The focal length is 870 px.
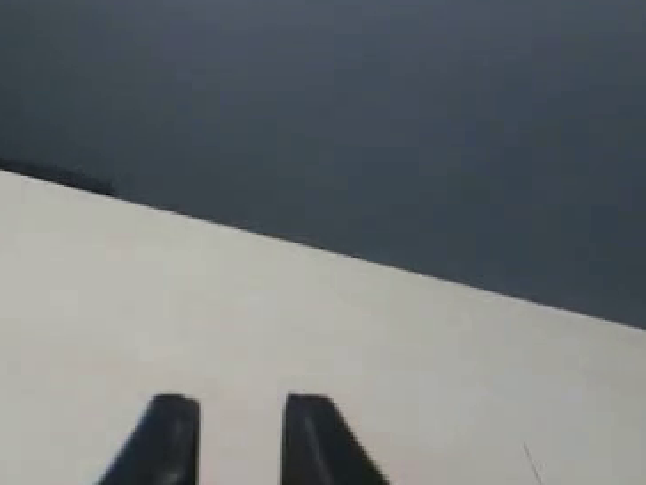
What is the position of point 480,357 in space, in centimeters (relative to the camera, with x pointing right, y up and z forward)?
(8.9, -6.6, 51.2)

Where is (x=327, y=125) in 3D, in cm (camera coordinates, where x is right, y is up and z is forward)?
(0.4, 11.7, 87.2)

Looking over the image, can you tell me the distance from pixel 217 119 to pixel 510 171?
317 mm

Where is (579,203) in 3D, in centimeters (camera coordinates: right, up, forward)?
(22.4, 3.5, 79.5)

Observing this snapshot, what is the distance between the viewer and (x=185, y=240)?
0.610 meters

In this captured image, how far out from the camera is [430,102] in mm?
809

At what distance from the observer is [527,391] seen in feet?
1.610

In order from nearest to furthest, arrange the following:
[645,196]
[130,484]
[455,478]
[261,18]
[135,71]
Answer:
1. [130,484]
2. [455,478]
3. [645,196]
4. [261,18]
5. [135,71]

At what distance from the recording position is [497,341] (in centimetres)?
52.6

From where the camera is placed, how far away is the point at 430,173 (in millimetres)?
845

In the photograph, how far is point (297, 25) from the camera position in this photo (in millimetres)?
833

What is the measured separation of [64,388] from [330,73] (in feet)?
1.521

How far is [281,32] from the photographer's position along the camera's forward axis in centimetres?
84.4

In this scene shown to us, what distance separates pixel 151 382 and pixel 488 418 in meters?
0.182

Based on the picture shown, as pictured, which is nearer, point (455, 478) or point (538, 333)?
point (455, 478)

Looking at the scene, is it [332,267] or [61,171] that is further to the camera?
[61,171]

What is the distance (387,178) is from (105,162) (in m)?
0.382

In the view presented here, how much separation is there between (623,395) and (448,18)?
0.389 meters

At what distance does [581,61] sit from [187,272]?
37.7 centimetres

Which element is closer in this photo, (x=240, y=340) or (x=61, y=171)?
(x=240, y=340)

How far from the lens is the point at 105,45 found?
96.4cm

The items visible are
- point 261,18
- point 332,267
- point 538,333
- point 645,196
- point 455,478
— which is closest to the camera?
point 455,478

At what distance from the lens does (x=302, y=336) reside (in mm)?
523
